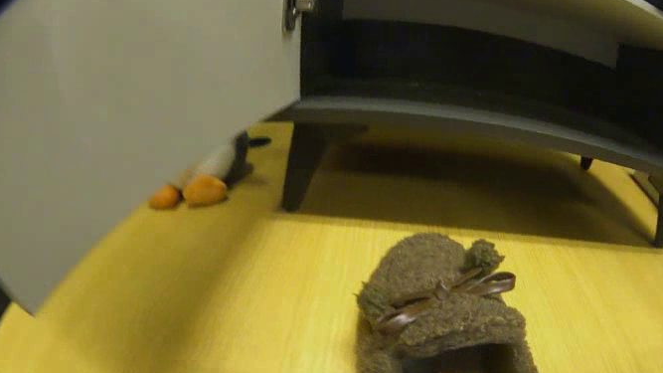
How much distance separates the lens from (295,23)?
0.255 meters

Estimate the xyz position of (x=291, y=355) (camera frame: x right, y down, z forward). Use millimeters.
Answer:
(-36, 141, 208)

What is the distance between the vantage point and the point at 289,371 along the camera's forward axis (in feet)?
0.637

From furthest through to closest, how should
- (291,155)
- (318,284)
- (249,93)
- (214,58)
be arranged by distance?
1. (291,155)
2. (318,284)
3. (249,93)
4. (214,58)

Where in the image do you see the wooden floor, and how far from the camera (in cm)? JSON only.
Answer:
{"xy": [176, 320], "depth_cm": 24.6}

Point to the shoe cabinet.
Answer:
[493,31]

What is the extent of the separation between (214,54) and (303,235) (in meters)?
0.238

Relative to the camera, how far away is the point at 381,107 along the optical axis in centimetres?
28.1

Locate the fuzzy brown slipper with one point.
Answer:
(443, 310)

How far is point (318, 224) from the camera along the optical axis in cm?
36.4

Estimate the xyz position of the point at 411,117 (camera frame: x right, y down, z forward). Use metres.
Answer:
(0.066, -0.070, 0.268)

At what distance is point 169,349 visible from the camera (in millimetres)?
216

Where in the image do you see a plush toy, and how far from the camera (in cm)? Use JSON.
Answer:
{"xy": [204, 179], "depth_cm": 42.8}

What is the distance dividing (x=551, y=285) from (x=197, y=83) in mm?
344

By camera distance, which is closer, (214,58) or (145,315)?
(214,58)

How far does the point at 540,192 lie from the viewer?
39.9 cm

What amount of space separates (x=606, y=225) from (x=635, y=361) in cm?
24.4

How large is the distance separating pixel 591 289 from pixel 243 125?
0.358 meters

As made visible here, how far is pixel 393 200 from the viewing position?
0.398 meters

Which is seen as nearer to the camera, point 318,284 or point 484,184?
point 318,284

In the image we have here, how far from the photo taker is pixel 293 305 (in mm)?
255
